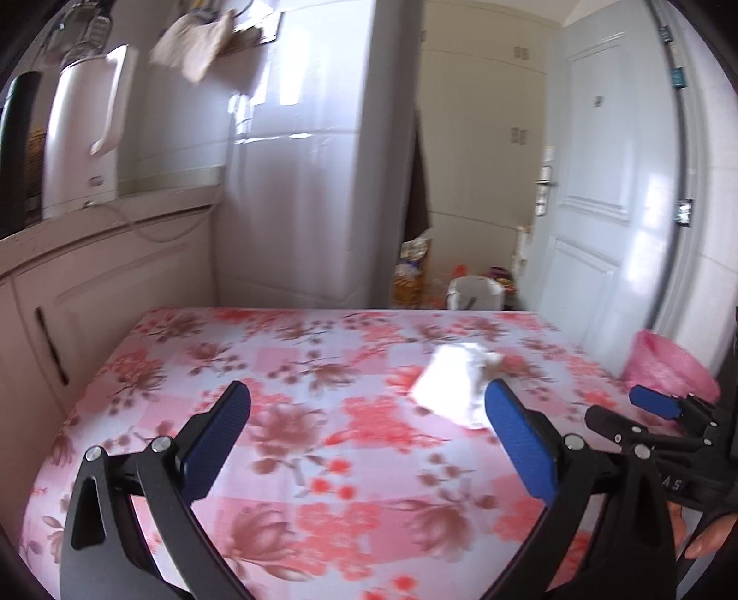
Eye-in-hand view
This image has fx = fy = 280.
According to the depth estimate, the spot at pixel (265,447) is 22.2 centimeters from the camera.
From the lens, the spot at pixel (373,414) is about 27.9 centimeters away.
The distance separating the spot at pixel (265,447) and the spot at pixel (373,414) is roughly 11.4 centimeters.
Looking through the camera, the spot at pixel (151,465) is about 5.1 centimeters away.
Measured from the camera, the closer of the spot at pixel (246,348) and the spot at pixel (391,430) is the spot at pixel (391,430).
